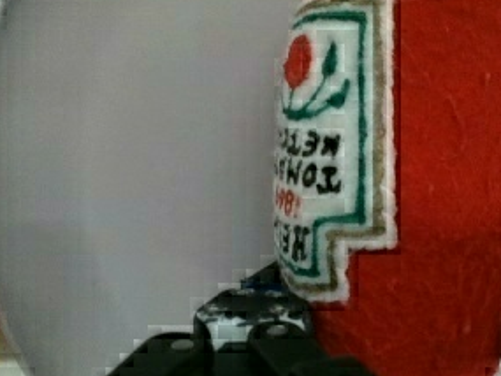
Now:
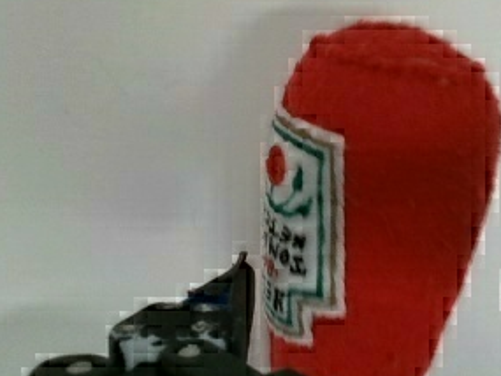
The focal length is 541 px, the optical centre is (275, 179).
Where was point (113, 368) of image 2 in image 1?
on the gripper
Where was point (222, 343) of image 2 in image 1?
on the gripper
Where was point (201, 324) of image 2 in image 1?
on the gripper
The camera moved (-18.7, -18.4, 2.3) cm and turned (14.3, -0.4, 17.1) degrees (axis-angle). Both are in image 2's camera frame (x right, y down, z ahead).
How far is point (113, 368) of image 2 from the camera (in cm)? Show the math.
Match in image 1: it moves with the camera, so can't triangulate
Depth ≈ 9.5 cm
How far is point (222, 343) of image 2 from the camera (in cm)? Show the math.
Match in image 1: it moves with the camera, so can't triangulate
Depth ≈ 10.8 cm
